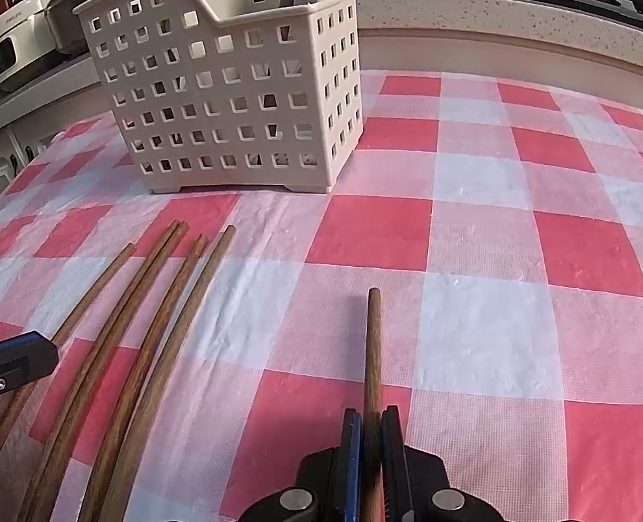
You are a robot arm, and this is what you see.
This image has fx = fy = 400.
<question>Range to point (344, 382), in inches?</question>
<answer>5.5</answer>
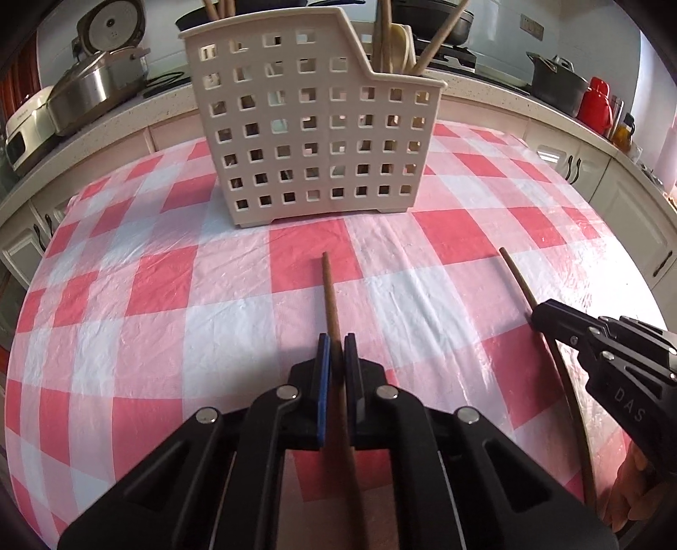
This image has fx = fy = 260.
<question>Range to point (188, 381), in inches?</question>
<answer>4.6</answer>
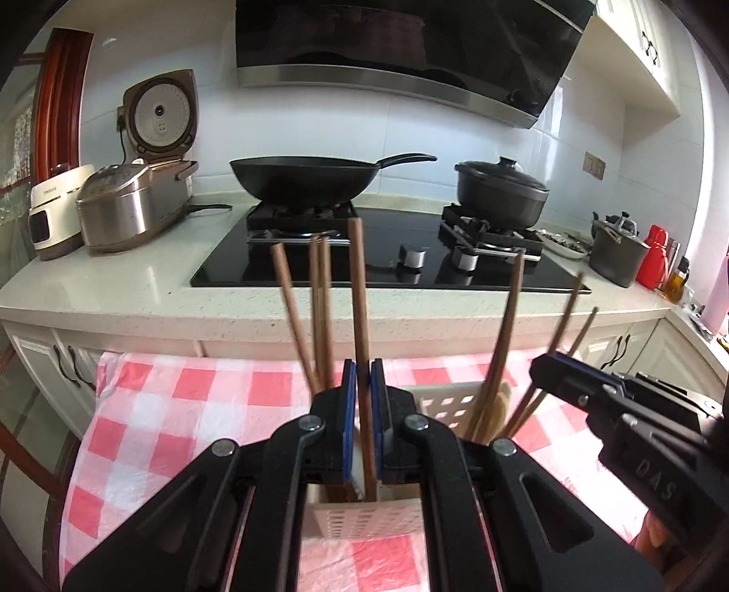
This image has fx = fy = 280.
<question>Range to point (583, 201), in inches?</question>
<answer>37.1</answer>
